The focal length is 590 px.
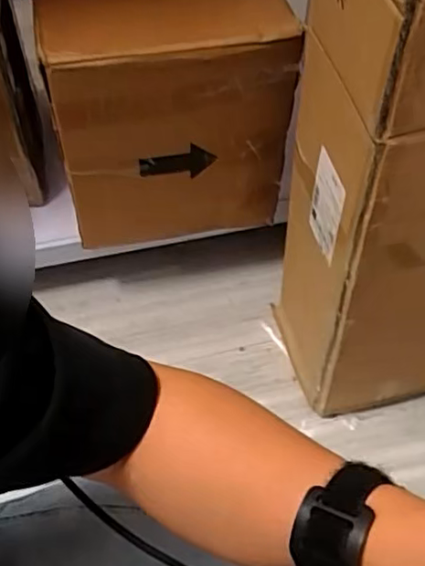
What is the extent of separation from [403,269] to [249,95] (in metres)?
0.284

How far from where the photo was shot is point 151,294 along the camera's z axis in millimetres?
1039

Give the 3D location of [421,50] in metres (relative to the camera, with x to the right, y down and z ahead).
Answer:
(0.150, -0.166, 0.412)

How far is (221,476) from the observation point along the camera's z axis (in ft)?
1.048

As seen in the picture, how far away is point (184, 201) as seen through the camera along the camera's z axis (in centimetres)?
85.7

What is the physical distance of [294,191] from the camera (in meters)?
0.856

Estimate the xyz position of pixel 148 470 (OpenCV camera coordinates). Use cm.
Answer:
(-3.6, 10.5, 34.1)

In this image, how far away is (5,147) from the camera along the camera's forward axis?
833 millimetres

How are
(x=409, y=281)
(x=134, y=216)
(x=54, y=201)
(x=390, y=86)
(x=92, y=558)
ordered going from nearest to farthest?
1. (x=390, y=86)
2. (x=92, y=558)
3. (x=409, y=281)
4. (x=134, y=216)
5. (x=54, y=201)

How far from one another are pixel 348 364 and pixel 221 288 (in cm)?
31.6

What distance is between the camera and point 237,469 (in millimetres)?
314

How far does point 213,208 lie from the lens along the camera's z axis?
2.897 feet

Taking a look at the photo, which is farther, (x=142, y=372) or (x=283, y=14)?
(x=283, y=14)

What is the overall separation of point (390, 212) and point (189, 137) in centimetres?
31.0

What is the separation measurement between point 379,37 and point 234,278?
2.090ft

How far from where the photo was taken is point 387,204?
54.7cm

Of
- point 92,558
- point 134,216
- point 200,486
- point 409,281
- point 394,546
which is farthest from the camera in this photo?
point 134,216

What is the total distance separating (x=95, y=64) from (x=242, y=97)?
185mm

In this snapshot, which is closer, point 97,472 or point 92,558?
point 97,472

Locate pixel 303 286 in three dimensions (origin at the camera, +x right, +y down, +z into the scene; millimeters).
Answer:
(153, 4, 990)

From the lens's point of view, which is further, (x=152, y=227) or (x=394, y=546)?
(x=152, y=227)

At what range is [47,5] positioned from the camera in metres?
0.750

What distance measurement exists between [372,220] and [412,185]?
0.052m
